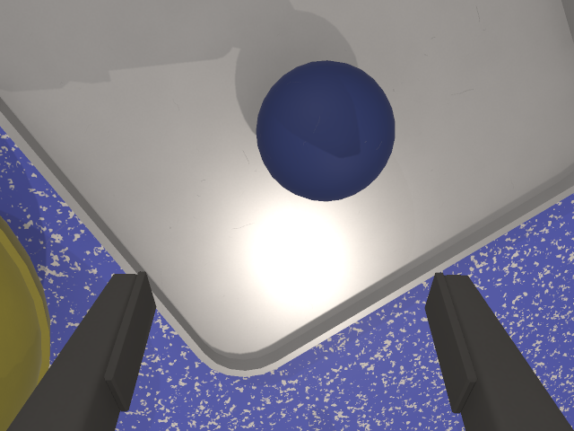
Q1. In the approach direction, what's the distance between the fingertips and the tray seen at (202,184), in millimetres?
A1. 93 millimetres

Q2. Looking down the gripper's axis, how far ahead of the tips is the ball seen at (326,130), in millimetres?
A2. 62 millimetres

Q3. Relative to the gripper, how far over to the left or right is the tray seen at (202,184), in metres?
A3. 0.041 metres to the left

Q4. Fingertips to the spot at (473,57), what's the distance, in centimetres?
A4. 15.7 centimetres

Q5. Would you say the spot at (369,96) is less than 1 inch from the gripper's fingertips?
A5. No

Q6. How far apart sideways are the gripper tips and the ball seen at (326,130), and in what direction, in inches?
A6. 0.5 inches to the right

